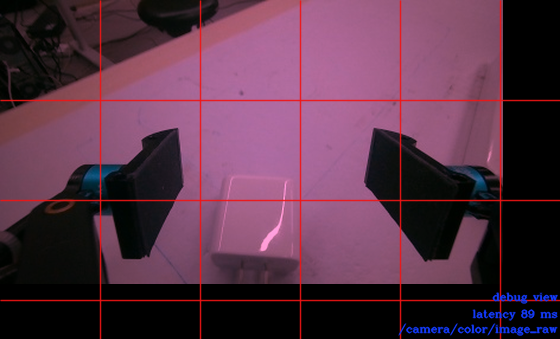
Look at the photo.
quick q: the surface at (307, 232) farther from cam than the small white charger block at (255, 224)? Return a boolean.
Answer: true
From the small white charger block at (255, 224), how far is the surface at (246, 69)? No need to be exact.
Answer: It comes to 8 inches.
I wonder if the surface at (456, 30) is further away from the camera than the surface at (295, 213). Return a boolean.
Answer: true
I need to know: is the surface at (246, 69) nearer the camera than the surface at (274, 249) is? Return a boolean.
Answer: false
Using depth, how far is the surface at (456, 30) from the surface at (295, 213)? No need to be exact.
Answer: Best guess: 15 inches.
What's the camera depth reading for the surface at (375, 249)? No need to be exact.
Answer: It's 6 inches away.
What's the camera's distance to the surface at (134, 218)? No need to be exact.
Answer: About 3 inches from the camera.
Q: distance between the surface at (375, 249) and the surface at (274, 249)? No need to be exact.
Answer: 3 inches or so.
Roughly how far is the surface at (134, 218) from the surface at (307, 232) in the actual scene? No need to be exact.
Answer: It comes to 5 inches.
